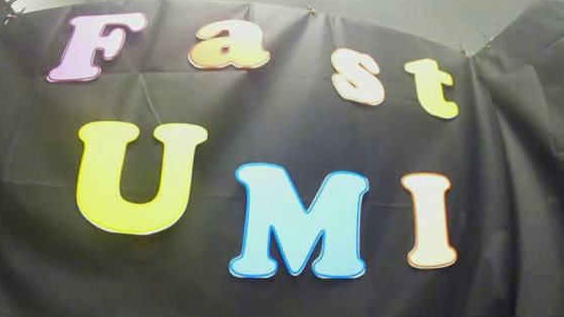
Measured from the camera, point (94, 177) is 67.6 cm away.
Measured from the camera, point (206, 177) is 73.7 cm away.
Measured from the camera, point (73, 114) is 72.8 cm away.
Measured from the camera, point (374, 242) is 76.9 cm away.
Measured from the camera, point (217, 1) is 99.5 cm away.
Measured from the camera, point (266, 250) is 69.8 cm away.
